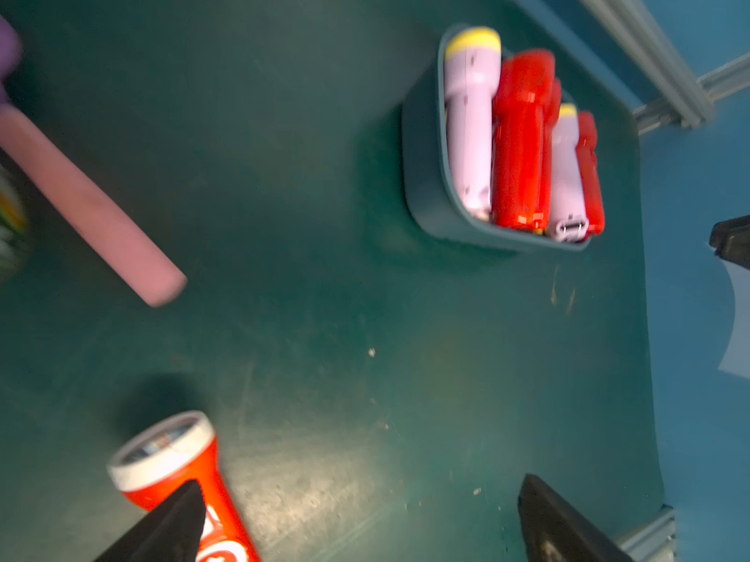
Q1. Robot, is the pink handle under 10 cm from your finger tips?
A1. no

